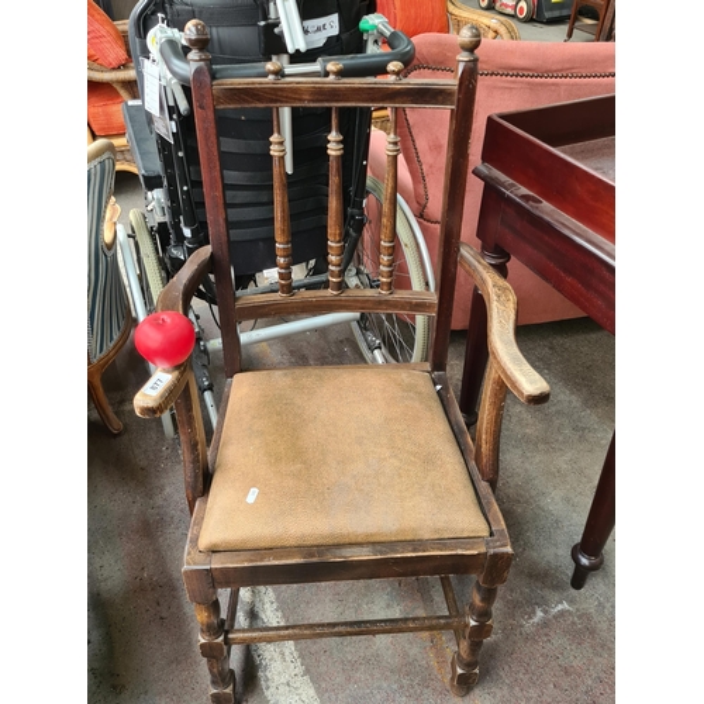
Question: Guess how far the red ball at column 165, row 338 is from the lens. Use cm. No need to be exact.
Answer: 120 cm

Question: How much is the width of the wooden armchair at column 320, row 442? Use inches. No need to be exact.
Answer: 23 in

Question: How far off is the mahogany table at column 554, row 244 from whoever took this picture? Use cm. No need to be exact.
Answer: 151 cm

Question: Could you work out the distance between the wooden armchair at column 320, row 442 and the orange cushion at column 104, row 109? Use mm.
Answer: 1874 mm

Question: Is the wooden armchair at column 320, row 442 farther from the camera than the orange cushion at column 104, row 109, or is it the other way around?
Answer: the orange cushion

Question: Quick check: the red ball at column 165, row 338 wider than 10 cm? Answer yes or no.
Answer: no

